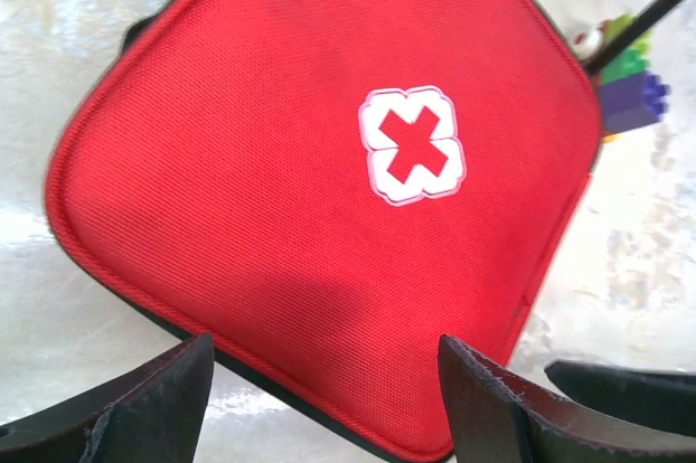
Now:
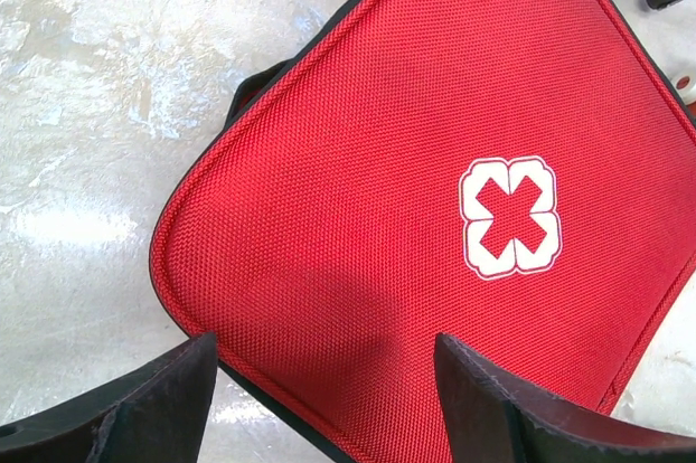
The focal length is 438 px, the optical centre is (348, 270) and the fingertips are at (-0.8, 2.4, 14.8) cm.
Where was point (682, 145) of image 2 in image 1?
[563, 72]
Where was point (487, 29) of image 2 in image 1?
out of view
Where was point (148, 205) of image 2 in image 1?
[55, 125]
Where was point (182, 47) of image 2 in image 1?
out of view
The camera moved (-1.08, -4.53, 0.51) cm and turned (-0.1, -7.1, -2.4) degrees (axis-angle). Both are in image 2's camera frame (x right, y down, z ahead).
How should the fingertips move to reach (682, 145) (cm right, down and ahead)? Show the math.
Same point in image 1: (563, 72)
Lens distortion: small
With the camera's turn undone = (563, 72) rotated by (0.1, 7.1, 2.4) degrees = (644, 67)
Shift in y = 67 - 145 = -78 px
Pixels from centre = 67 - 270 = -203 px
Depth = (focal length × move down - pixels from centre × move ahead) / shift = (438 × (-4.53) - (-203) × 0.51) / (-78) = (-1984.14 - (-103.53)) / (-78) = -1880.61 / (-78) = 24.1 cm
Right of the camera ≈ 18.7 cm
Down from the camera ≈ -7.0 cm
From the fingertips = (right, down, depth) - fingertips = (18.7, -7.0, 24.1) - (-0.8, 2.4, 14.8) = (19.5, -9.4, 9.3) cm
Is that point where the fingertips would close? no
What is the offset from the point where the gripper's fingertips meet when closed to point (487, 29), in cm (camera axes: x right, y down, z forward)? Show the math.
Same point in image 1: out of view, so can't triangulate
Depth by eye ≈ 19.6 cm
Right of the camera ≈ 6.3 cm
Down from the camera ≈ -11.0 cm
From the fingertips = (right, down, depth) - fingertips = (6.3, -11.0, 19.6) - (-0.8, 2.4, 14.8) = (7.1, -13.4, 4.8) cm
Is that point where the fingertips would close? no
